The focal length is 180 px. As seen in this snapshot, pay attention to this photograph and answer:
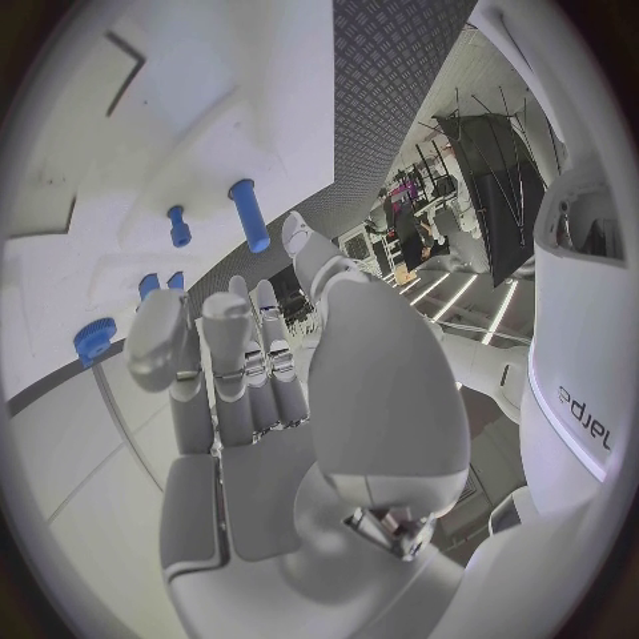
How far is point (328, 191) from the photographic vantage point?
0.230 m

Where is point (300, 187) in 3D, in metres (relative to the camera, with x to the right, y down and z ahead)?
(-0.014, -0.118, 0.180)

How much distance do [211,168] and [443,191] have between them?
291.0 centimetres

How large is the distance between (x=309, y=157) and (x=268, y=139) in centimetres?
5.5

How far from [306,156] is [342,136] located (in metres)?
0.038

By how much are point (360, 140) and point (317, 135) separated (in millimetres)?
63

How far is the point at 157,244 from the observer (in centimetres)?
10.8

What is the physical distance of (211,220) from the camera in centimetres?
13.4

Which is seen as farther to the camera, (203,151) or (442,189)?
(442,189)

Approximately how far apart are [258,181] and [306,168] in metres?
0.053

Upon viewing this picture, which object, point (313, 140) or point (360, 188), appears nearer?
point (313, 140)

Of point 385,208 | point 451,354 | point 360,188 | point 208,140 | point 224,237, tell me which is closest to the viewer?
point 208,140

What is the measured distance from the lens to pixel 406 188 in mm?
2116

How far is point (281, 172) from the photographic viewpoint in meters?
0.136

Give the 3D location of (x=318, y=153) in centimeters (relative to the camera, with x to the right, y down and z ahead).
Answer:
(0.5, -12.2, 13.9)

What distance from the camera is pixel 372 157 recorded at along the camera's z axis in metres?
0.188

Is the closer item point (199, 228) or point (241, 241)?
point (199, 228)

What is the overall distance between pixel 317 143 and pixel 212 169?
8.8 centimetres

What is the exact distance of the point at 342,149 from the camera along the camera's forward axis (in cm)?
15.1

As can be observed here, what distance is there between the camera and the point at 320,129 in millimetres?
110

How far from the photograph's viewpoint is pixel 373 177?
0.840 feet

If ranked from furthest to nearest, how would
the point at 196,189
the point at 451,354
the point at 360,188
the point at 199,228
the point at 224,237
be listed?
the point at 451,354 > the point at 360,188 > the point at 224,237 > the point at 199,228 > the point at 196,189

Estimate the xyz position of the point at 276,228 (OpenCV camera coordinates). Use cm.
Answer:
(-5.6, -11.1, 25.7)
